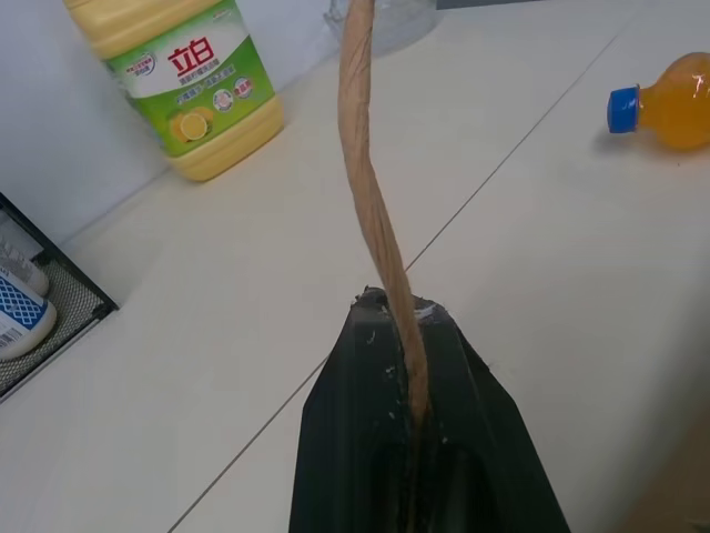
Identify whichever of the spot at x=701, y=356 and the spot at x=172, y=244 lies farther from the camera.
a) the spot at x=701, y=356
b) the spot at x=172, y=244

b

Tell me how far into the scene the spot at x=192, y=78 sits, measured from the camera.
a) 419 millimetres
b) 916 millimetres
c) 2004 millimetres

a

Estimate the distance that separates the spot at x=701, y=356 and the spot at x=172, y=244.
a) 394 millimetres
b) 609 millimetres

a

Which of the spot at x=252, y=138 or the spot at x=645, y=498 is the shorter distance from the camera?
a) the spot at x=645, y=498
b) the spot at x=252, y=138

a

